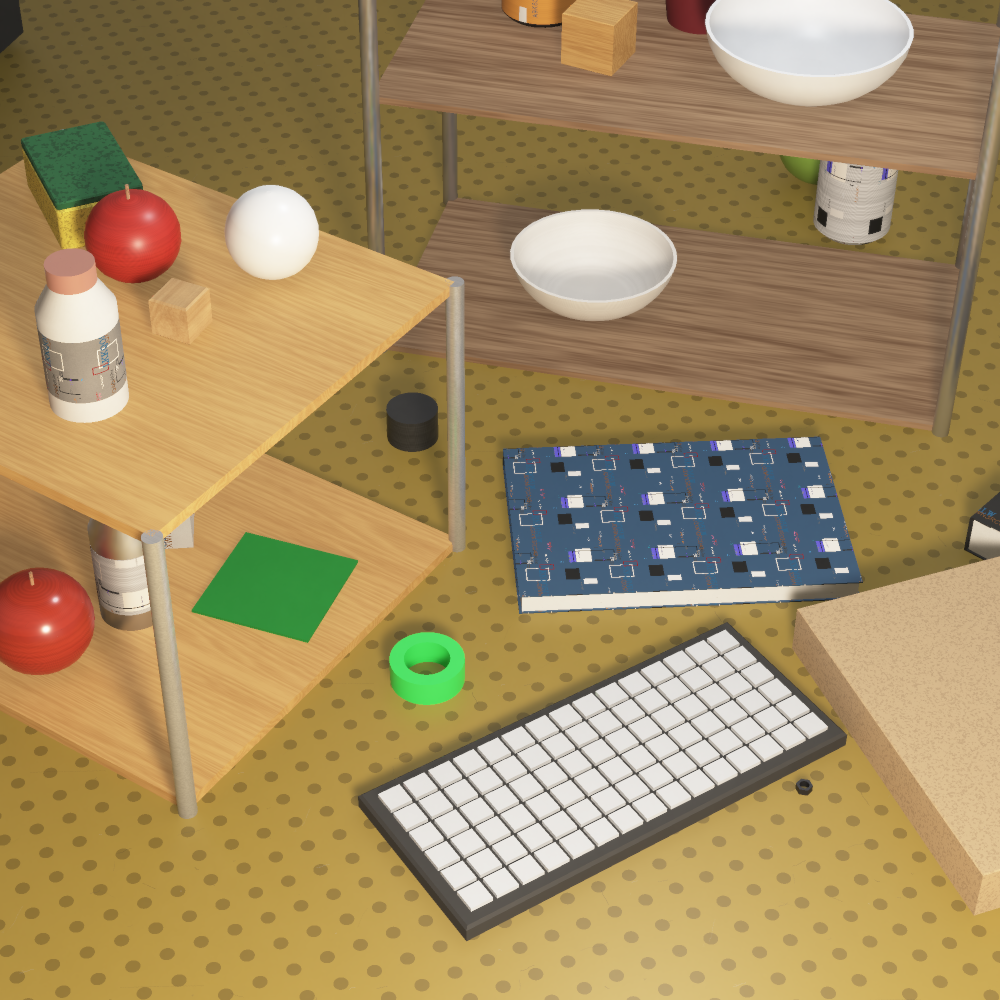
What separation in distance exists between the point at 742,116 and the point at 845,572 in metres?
0.35

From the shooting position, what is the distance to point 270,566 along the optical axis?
5.115 ft

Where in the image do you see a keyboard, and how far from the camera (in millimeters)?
(597, 777), 1395 millimeters

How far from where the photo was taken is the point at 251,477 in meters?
1.64

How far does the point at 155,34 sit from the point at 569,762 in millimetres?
1093

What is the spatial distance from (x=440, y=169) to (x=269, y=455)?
44.1 cm

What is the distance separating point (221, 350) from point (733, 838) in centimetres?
45.4

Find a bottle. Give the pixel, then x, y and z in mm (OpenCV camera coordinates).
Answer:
(80, 340), at (-250, -95, 1282)

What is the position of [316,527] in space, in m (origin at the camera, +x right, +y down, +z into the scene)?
(-0.136, 0.020, 1.596)

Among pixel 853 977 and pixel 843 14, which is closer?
pixel 853 977

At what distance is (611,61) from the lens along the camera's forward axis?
64.77 inches

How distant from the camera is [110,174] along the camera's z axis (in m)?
1.47

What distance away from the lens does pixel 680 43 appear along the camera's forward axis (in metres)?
1.70

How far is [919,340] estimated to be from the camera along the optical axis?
1786 mm

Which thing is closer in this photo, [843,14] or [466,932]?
[466,932]

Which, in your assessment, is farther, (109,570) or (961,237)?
(961,237)

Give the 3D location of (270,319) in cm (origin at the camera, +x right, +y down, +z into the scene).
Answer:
(-15.0, -11.8, 140.6)

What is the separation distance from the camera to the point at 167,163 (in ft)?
6.57

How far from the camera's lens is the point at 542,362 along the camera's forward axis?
1.76 metres
